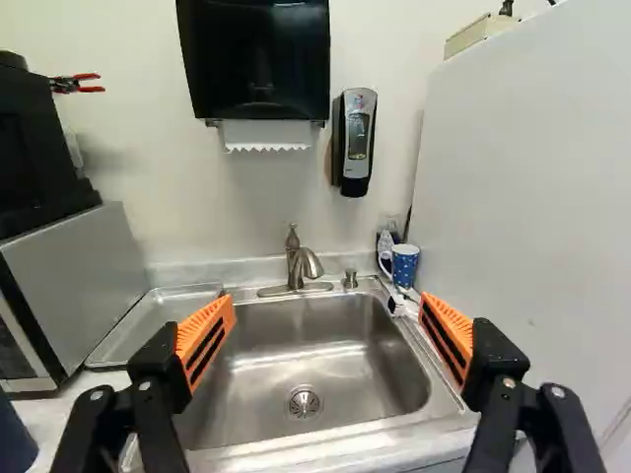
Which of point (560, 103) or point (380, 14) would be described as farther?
point (380, 14)

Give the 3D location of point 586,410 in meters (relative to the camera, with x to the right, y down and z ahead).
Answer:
(0.392, 0.244, 0.332)

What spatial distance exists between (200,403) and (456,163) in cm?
86.9

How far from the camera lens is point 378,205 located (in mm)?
862

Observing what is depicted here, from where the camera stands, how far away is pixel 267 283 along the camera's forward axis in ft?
2.81

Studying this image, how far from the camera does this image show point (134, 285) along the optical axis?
2.299 ft

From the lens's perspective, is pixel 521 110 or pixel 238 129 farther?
pixel 238 129

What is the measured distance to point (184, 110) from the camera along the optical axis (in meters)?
0.66

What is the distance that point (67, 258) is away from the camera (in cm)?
48.1

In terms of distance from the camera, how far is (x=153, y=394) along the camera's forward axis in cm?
10.0

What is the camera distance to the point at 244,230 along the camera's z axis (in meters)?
0.82

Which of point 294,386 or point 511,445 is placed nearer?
point 511,445

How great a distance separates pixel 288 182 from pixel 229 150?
24.9cm

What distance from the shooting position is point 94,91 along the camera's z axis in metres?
0.53

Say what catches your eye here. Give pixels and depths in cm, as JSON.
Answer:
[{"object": "round drain", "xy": [306, 402], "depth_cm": 67.6}, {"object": "looped white handle", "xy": [381, 257], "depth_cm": 85.7}, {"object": "metallic sheen", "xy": [152, 320], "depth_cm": 67.8}]

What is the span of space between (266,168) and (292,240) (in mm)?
247

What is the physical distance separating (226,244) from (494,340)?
82.8cm

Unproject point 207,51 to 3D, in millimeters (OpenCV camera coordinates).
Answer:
(-226, -379, 446)
